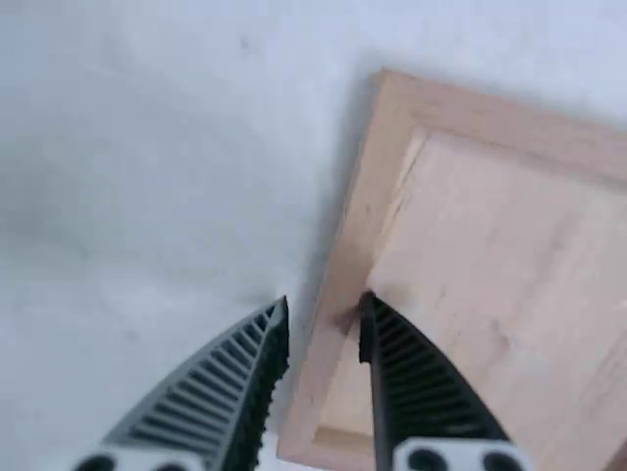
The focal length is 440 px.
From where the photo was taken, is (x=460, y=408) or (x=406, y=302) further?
(x=406, y=302)

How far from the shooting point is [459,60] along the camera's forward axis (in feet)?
0.31

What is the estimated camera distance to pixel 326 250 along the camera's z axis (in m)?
0.12

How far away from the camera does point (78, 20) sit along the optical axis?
0.298 feet

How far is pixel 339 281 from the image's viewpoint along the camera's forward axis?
4.58 inches

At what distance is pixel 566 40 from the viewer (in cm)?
9.1

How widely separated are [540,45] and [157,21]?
0.08 meters

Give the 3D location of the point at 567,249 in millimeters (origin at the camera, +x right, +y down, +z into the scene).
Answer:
(66, 5, 112)

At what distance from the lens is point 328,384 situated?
131mm

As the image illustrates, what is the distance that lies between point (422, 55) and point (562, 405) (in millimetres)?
115

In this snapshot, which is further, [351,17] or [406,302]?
[406,302]

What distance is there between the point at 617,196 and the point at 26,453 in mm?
205

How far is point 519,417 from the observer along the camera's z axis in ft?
0.46

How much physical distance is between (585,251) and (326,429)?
0.09 meters

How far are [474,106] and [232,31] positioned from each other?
0.05 meters

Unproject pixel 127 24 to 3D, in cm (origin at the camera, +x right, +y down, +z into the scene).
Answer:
(-3.6, -4.2, 9.1)

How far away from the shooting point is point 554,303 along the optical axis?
0.12m

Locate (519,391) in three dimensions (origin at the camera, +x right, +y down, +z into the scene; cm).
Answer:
(6.5, 4.9, 13.5)

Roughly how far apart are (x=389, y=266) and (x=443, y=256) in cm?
1.4

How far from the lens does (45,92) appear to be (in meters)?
0.10
